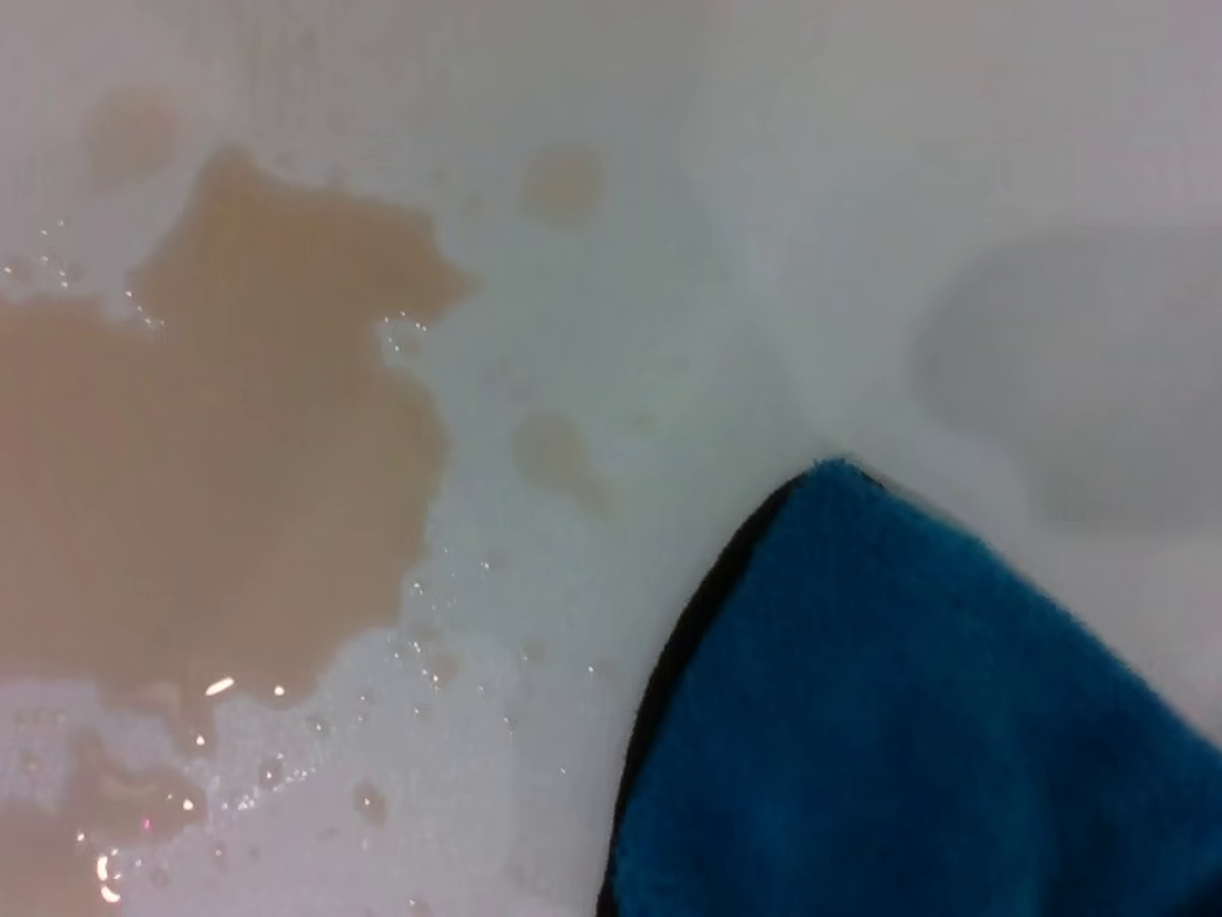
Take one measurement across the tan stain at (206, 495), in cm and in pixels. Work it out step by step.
Real span ~ 10.4 cm
Endpoints: (174, 734), (252, 164)
Span in pixels = sqrt((252 - 174)**2 + (734 - 164)**2) = 575 px
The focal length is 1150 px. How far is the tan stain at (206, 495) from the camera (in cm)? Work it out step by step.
Distance from the camera = focal length * real span / span in pixels = 1150 * 10.4 / 575 = 20.8 cm
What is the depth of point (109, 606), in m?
0.208
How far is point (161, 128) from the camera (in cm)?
20.6
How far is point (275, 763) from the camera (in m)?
0.213
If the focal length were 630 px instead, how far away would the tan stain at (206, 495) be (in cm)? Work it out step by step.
Distance from the camera = focal length * real span / span in pixels = 630 * 10.4 / 575 = 11.4 cm
